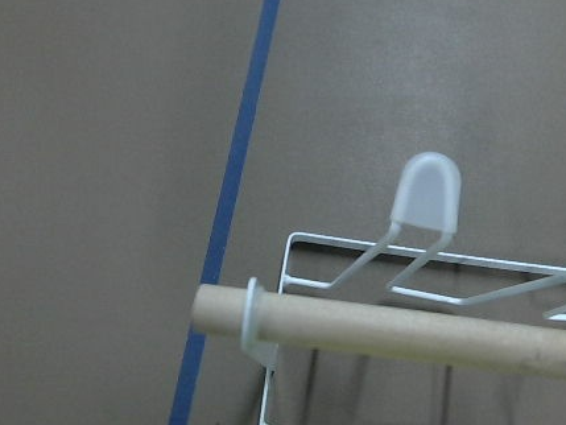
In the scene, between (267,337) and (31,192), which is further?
(31,192)

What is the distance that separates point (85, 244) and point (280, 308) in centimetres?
22.0

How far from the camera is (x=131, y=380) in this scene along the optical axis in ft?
1.078

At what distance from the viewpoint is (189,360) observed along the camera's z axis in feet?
1.083

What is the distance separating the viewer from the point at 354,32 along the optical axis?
0.386 m

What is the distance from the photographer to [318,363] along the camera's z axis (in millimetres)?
325

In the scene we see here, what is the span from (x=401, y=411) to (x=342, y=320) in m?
0.179

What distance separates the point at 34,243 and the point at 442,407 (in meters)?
0.242

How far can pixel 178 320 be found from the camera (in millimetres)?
337

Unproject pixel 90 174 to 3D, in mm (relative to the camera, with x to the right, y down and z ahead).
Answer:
(-111, -22, 364)

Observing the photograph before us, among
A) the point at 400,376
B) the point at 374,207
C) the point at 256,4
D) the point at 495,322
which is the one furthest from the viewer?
the point at 256,4

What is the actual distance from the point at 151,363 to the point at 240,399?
52 millimetres

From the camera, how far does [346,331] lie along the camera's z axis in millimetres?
160

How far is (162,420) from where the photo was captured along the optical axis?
12.66 inches

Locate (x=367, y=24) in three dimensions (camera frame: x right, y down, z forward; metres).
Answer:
(0.054, -0.119, 0.387)

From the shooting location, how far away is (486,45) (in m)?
0.380

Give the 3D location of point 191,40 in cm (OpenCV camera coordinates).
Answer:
(-5.6, -10.7, 38.8)

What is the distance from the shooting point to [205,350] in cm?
33.1

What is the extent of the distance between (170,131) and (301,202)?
8.9cm

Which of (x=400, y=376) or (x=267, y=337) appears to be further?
(x=400, y=376)

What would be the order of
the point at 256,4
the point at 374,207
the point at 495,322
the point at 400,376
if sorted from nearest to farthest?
the point at 495,322 → the point at 400,376 → the point at 374,207 → the point at 256,4

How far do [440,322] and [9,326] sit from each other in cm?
26.3

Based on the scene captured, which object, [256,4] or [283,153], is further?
[256,4]
